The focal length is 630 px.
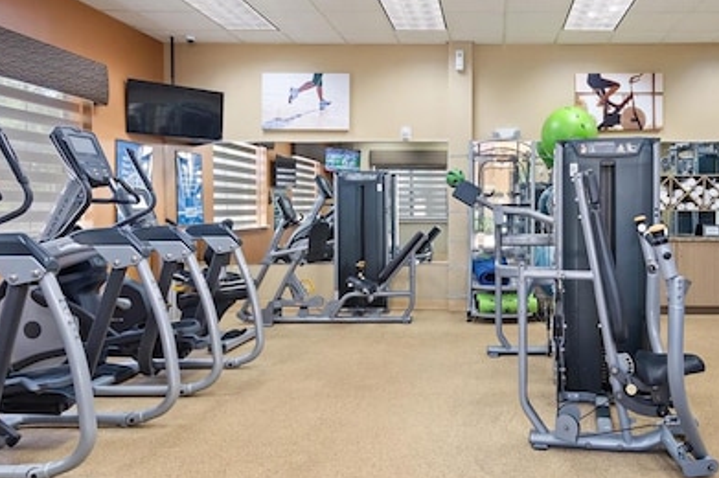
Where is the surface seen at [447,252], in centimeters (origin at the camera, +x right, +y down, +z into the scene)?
(107, 16, 752)

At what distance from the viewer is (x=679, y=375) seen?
2549 mm

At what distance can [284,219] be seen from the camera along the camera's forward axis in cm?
684

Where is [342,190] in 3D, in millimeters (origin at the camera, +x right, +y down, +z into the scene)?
(-164, -552, 7111)

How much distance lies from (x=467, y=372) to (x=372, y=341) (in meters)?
1.41

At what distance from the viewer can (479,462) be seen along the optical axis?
3.02 m

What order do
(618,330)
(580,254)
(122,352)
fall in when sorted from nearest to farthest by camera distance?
(618,330), (580,254), (122,352)

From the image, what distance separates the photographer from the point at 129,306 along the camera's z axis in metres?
4.70

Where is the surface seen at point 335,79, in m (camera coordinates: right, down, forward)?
(-0.27, -1.92, 7.61)

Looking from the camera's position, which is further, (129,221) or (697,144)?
(697,144)

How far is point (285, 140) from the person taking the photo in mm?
7779

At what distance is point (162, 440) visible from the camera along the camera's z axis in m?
3.53

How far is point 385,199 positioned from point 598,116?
8.89 feet

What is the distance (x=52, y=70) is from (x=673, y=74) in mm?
6493

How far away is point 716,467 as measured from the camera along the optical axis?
2.69m

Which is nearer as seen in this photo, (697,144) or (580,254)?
(580,254)

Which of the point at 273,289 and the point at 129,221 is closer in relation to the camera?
the point at 129,221

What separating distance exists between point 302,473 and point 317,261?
477 cm

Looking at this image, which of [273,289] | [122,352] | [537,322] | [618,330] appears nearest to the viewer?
[618,330]

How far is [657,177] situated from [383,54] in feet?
15.9

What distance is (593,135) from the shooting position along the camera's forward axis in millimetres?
5727

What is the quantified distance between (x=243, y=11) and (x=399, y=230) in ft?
9.67

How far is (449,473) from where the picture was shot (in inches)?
115
